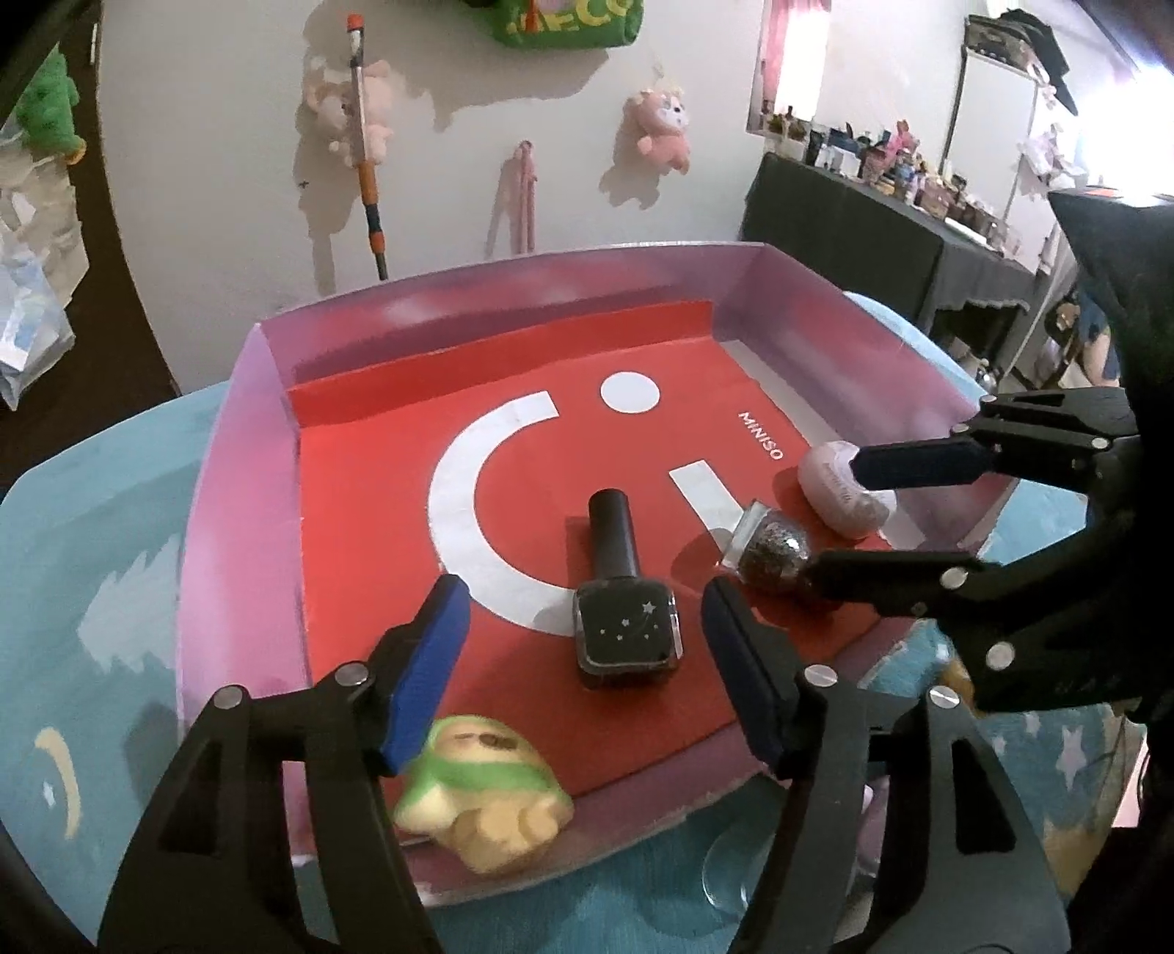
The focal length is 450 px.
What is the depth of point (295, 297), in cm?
93.0
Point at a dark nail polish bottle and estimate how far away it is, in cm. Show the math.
Location: (625, 614)
Opposite edges: (576, 592), (659, 581)
Size in pixels = √((659 − 576)² + (592 − 581)²) = 84 px
Actual size ≈ 2.8 cm
Distance from the camera = focal length × actual size ÷ size in pixels = 450 × 2.8 ÷ 84 = 15.0 cm
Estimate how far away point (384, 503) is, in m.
0.187
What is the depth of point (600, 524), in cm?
17.1
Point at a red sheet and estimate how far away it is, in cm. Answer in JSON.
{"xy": [376, 428], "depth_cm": 21.5}
